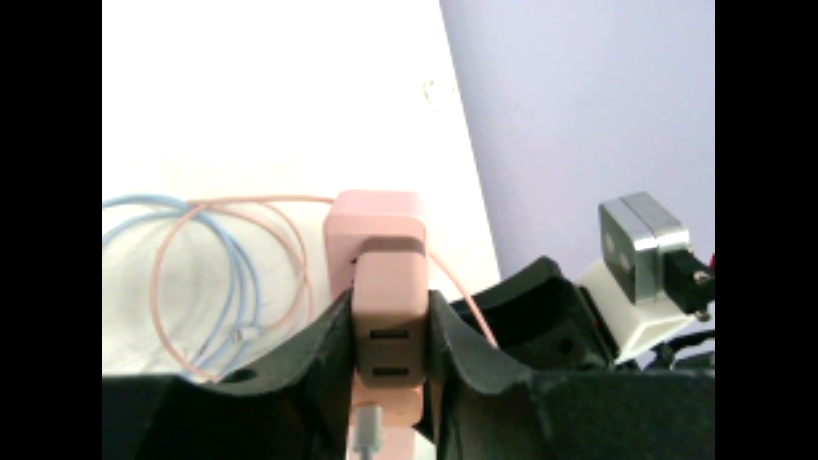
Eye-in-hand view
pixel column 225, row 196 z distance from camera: 26.7 cm
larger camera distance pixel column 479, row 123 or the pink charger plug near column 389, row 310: pixel column 479, row 123
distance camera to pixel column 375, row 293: 12.5 cm
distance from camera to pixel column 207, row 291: 25.1 cm
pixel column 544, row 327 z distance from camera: 20.6 cm
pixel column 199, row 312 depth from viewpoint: 24.6 cm
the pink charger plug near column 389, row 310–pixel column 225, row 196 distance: 20.1 cm
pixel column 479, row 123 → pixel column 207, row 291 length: 50.3 cm
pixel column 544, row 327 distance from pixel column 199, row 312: 21.9 cm
